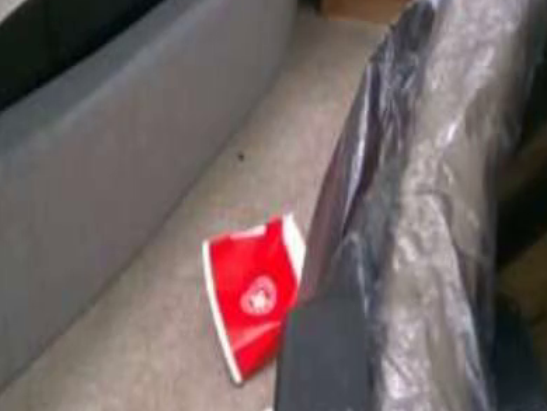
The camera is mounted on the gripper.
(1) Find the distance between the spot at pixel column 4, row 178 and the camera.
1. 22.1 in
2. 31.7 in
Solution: 1. 22.1 in
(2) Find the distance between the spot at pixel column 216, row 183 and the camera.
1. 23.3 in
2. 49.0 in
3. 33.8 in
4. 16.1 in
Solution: 3. 33.8 in
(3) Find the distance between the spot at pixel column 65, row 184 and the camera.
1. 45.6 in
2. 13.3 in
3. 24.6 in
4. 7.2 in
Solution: 3. 24.6 in
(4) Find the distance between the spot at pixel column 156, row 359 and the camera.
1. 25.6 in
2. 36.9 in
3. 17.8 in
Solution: 1. 25.6 in
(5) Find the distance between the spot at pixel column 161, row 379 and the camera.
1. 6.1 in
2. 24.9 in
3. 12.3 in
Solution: 2. 24.9 in
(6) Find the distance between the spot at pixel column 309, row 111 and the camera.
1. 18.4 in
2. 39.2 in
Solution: 2. 39.2 in
